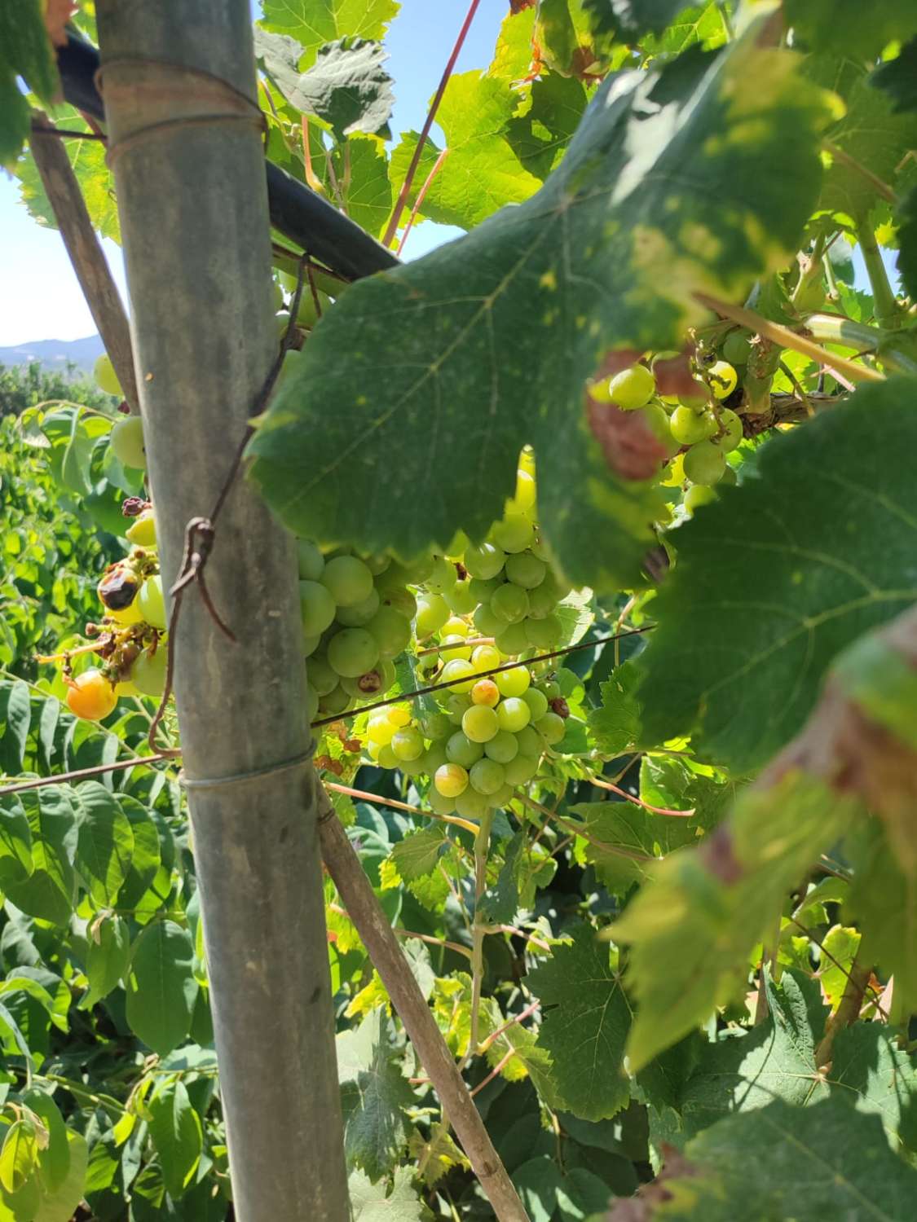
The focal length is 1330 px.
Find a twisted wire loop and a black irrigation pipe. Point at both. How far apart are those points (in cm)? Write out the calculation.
Twisted wire loop: pixel (170, 95), depth ~ 41.4 cm
Black irrigation pipe: pixel (283, 186), depth ~ 46.4 cm
Offset across the image ~ 3.1 cm
Depth offset = 46.4 - 41.4 = 5.0 cm
Total distance = sqrt(offset across the image**2 + depth offset**2) = sqrt(3.1**2 + 5.0**2) = 5.9 cm
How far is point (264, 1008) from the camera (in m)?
0.481
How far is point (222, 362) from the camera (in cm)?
43.1
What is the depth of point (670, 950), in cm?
26.9
